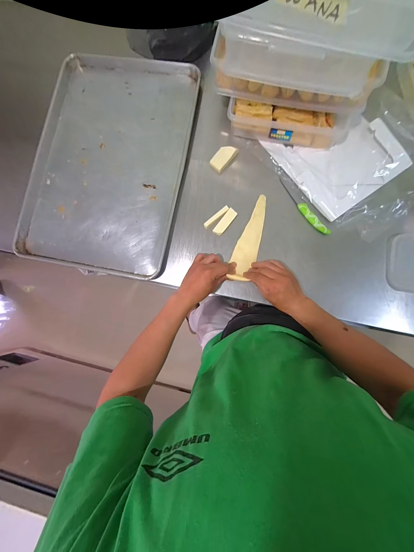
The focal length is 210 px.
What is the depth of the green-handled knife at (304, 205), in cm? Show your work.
Edge pixels: (279, 178), (329, 234)
True size across the line of sight ~ 19.0 cm
Apparent size = sqrt((329 - 279)**2 + (234 - 178)**2) = 75 px
Distance from the camera = focal length * true size / apparent size = 210 * 19.0 / 75 = 53.2 cm
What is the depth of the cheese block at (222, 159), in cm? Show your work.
Edge pixels: (234, 147), (214, 169)
True size across the line of sight ~ 8.1 cm
Apparent size = sqrt((234 - 214)**2 + (169 - 147)**2) = 30 px
Distance from the camera = focal length * true size / apparent size = 210 * 8.1 / 30 = 56.7 cm
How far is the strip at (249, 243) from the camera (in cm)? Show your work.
Edge pixels: (264, 195), (235, 280)
True size across the line of sight ~ 22.8 cm
Apparent size = sqrt((264 - 235)**2 + (280 - 195)**2) = 90 px
Distance from the camera = focal length * true size / apparent size = 210 * 22.8 / 90 = 53.2 cm
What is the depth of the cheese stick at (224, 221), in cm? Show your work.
Edge pixels: (234, 210), (215, 234)
True size across the line of sight ~ 7.9 cm
Apparent size = sqrt((234 - 215)**2 + (234 - 210)**2) = 31 px
Distance from the camera = focal length * true size / apparent size = 210 * 7.9 / 31 = 53.5 cm
